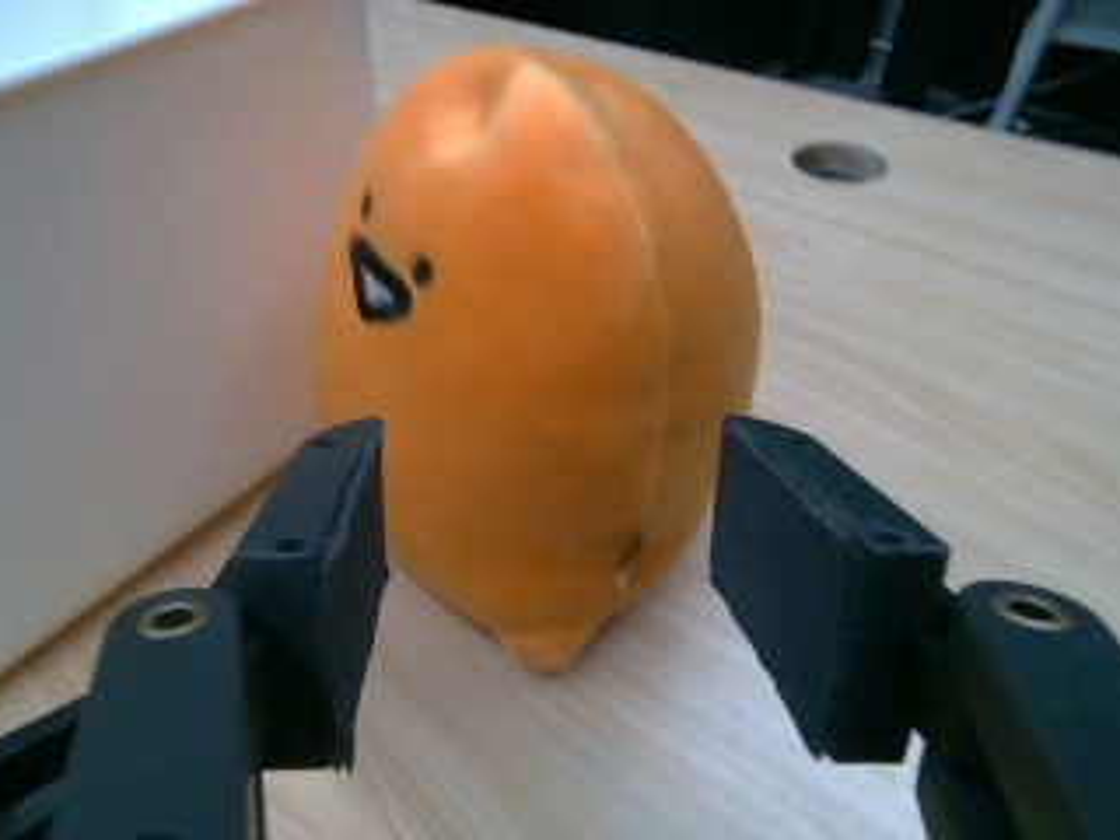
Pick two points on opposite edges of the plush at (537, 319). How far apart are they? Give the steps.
True size ≈ 13.2 cm
Edge pixels: (429, 590), (631, 87)
Size in the image = √((631 - 429)² + (590 - 87)²) = 542 px
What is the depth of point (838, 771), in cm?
18.9
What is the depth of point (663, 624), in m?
0.220
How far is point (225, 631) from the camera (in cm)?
6.4
